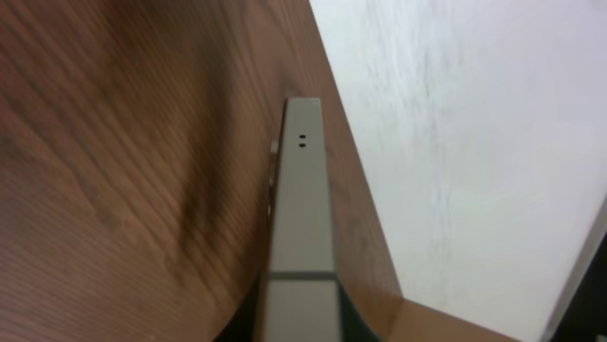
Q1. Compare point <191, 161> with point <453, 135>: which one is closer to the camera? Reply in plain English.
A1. Comparing point <191, 161> with point <453, 135>, the nearer to the camera is point <191, 161>.

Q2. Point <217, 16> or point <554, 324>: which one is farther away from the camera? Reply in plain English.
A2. Between point <217, 16> and point <554, 324>, the one lying at greater depth is point <554, 324>.

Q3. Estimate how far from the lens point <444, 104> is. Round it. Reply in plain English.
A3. The estimated depth of point <444, 104> from the camera is 42 centimetres.

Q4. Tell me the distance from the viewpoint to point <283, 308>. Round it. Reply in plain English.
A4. Point <283, 308> appears at a camera distance of 6 centimetres.

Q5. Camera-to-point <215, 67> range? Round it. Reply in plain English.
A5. Point <215, 67> is at a depth of 30 centimetres.

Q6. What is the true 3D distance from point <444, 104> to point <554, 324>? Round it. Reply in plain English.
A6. The vector from point <444, 104> to point <554, 324> has a length of 65 centimetres.

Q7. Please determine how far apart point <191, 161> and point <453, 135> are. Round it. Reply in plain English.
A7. The actual distance between point <191, 161> and point <453, 135> is close to 37 centimetres.

